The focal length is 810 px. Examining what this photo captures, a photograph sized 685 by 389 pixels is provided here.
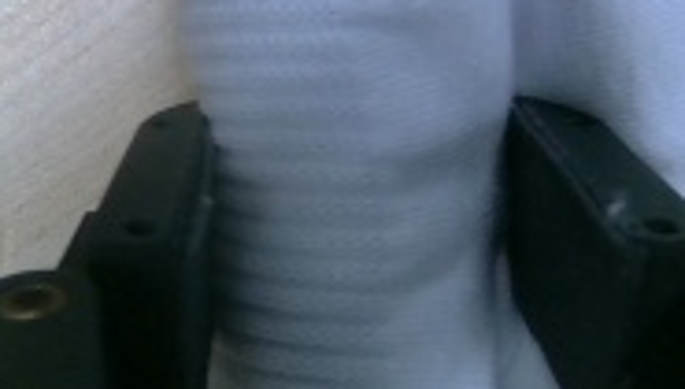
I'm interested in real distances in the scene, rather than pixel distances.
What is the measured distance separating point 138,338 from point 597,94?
0.057m

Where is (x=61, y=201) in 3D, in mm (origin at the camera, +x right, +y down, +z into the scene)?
(-40, 1, 111)

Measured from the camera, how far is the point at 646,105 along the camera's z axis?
0.091 m

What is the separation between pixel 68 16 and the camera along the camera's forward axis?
0.356 feet

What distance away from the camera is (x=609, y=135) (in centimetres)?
8.9

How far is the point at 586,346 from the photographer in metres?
0.080

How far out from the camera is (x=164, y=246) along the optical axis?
0.070 m

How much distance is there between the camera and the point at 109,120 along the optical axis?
111mm

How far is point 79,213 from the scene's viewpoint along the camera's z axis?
0.111m

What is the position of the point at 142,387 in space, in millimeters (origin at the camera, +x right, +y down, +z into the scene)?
(-18, 17, 71)

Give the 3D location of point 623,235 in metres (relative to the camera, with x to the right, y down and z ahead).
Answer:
(0.025, 0.003, 0.073)

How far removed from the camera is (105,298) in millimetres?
69

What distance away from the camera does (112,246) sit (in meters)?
0.069
